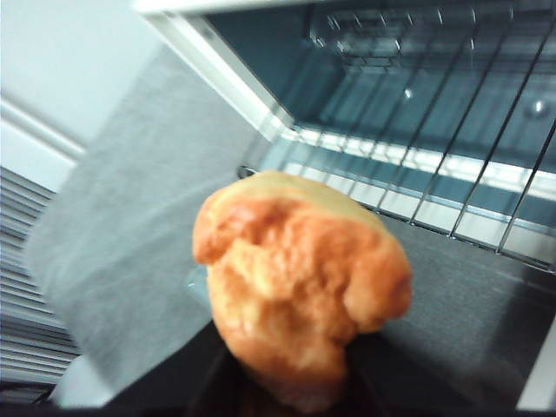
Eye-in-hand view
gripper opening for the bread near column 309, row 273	4.4 cm
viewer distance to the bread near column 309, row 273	7.8 cm
